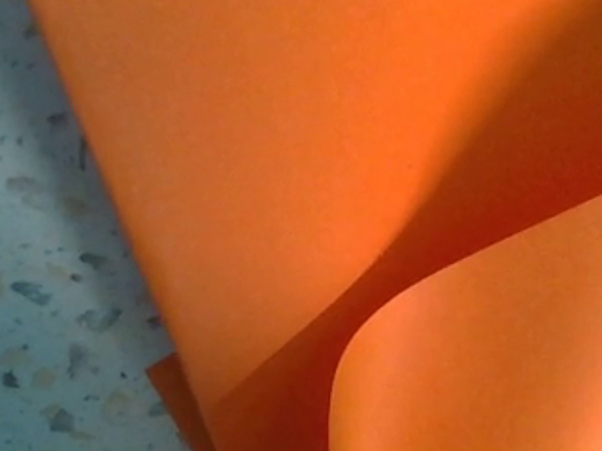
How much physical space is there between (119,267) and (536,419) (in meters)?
0.06

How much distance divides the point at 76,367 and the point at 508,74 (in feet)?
0.20

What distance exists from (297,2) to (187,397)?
0.04m

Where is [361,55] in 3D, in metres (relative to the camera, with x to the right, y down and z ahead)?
(0.007, -0.018, 0.082)

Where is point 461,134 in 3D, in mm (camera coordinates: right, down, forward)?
(19, -11, 89)

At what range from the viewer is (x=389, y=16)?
0.273 ft

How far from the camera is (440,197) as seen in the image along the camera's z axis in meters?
0.09

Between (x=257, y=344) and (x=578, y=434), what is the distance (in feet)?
0.16

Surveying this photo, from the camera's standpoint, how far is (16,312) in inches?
3.02

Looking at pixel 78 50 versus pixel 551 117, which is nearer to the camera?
pixel 78 50

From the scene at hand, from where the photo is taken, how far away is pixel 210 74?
77mm

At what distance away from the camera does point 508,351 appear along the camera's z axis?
92 mm

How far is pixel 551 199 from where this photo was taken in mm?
94

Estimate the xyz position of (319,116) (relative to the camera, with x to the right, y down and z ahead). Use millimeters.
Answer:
(2, -12, 81)

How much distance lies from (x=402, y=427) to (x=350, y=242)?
2.5 cm

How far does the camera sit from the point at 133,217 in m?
0.08

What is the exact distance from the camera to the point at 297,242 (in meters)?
0.08

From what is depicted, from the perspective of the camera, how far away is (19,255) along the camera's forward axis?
0.250 ft

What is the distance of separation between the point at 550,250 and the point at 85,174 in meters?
0.06
